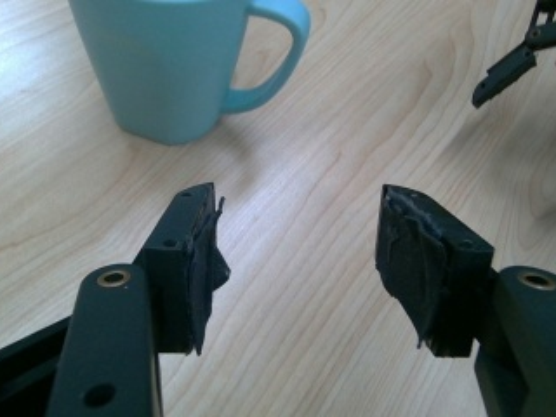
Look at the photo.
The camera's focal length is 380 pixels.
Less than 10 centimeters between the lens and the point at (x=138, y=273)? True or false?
True.

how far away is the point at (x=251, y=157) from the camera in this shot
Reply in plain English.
The point at (x=251, y=157) sits 23.6 centimeters from the camera.

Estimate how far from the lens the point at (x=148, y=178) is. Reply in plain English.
Looking through the camera, the point at (x=148, y=178) is about 21.4 centimeters away.

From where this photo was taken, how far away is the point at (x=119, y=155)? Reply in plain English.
The distance between the lens and the point at (x=119, y=155) is 21.7 centimeters.

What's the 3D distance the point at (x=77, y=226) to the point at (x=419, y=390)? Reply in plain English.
The point at (x=77, y=226) and the point at (x=419, y=390) are 19.4 centimeters apart.

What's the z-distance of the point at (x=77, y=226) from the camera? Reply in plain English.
From the lens, the point at (x=77, y=226) is about 19.2 centimeters away.

